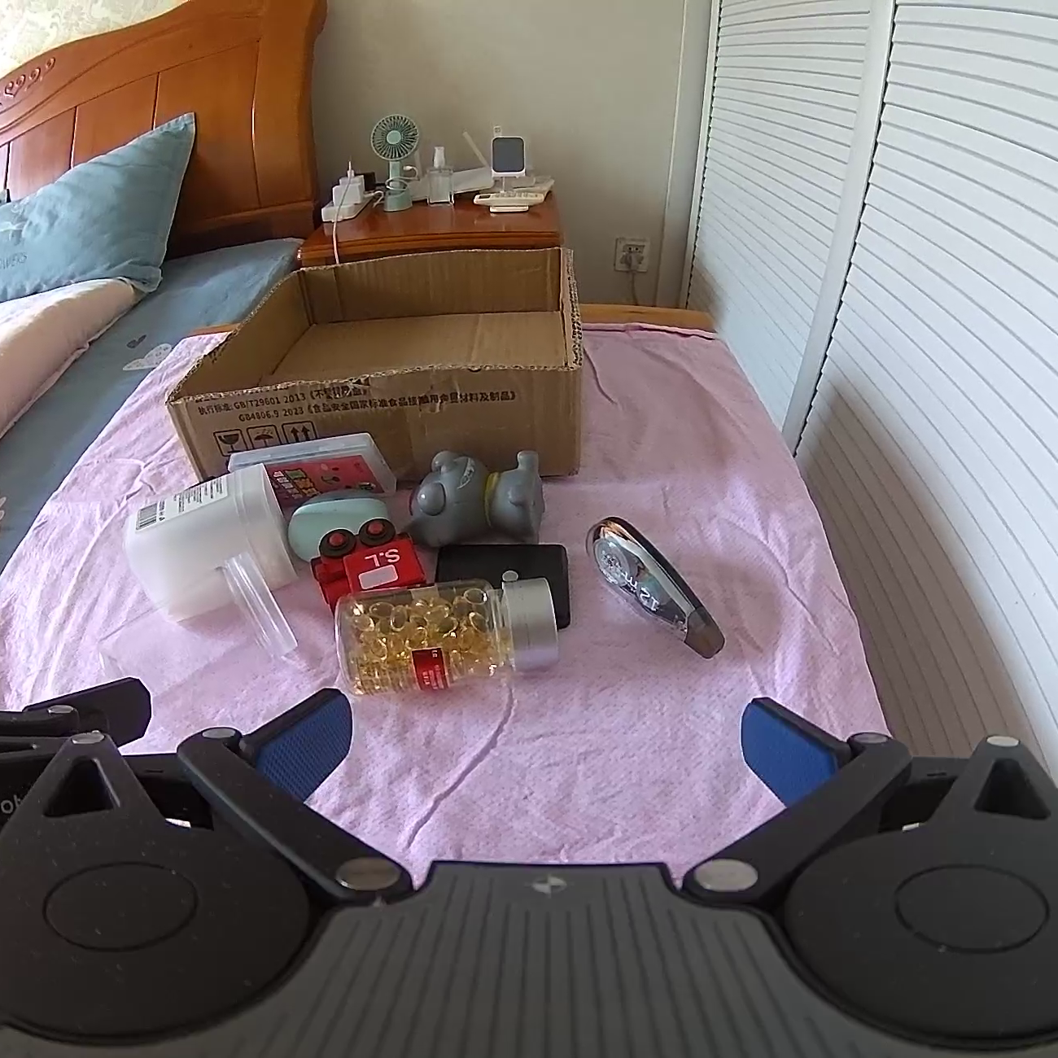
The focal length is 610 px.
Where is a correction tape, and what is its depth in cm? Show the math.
Location: (651, 591)
Edges: (595, 525), (714, 655)
Size in the image = sqrt((714 - 595)^2 + (655 - 525)^2) = 176 px
Real size ≈ 8.6 cm
Distance from the camera = focal length * real size / size in the image = 610 * 8.6 / 176 = 29.8 cm
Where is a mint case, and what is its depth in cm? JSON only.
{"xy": [338, 522], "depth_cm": 31.7}
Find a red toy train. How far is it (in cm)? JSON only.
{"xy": [374, 566], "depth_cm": 28.7}
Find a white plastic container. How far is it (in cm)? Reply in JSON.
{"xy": [203, 542], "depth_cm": 26.7}
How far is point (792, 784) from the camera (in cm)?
10.5
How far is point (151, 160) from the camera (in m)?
0.819
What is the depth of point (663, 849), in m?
0.219
